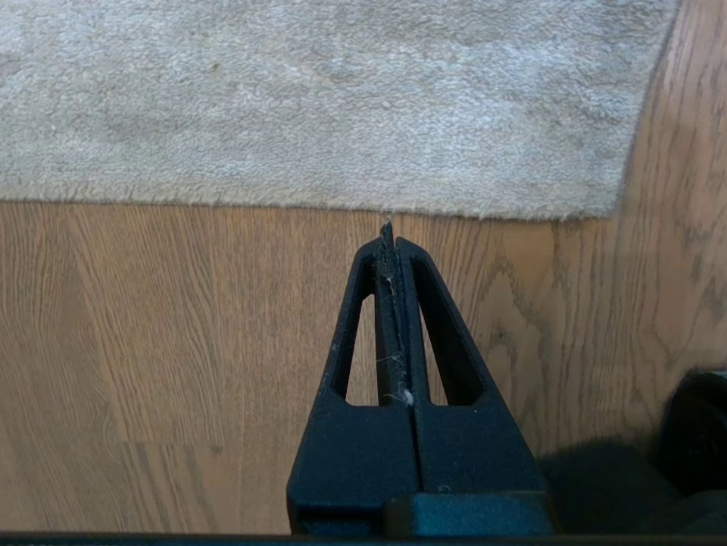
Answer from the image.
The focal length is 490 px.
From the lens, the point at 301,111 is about 15.4 inches away.
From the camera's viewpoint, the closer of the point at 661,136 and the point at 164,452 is the point at 661,136.
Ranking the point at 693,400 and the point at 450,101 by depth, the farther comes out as the point at 693,400.
